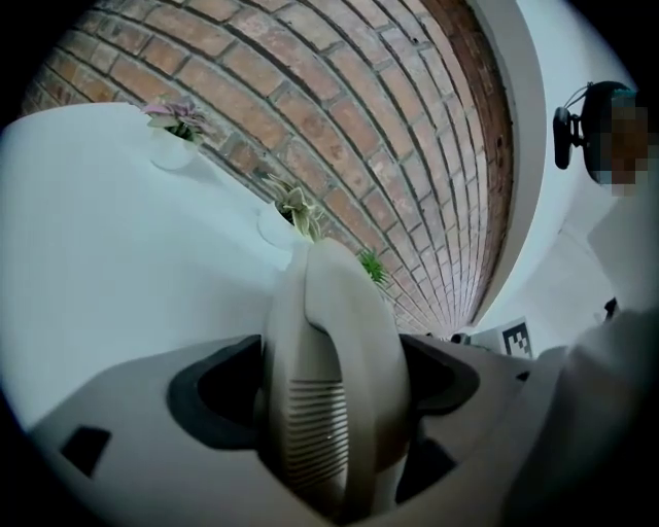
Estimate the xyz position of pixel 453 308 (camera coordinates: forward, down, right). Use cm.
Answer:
(105.6, 38.2, 101.3)

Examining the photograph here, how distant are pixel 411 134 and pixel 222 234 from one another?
360 millimetres

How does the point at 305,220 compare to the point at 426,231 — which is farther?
the point at 426,231

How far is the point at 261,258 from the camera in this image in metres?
0.168

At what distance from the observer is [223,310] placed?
0.320 ft

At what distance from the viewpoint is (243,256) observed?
0.148m

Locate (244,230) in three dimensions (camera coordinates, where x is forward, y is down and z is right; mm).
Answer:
(172, -39, -104)

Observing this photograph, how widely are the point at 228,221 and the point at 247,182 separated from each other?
0.124 metres

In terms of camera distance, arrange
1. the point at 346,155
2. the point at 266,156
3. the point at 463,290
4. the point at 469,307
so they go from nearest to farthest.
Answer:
the point at 266,156, the point at 346,155, the point at 463,290, the point at 469,307

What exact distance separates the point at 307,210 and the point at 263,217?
0.059 meters

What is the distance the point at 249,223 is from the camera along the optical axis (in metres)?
0.186

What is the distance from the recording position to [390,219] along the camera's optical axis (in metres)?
0.358

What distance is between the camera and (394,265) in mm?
475

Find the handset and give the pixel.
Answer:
(330, 351)

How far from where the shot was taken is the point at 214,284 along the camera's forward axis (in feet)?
0.338

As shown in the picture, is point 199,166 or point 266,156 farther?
point 266,156

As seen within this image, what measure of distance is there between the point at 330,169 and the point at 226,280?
0.246 metres

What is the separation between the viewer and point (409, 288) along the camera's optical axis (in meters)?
0.605
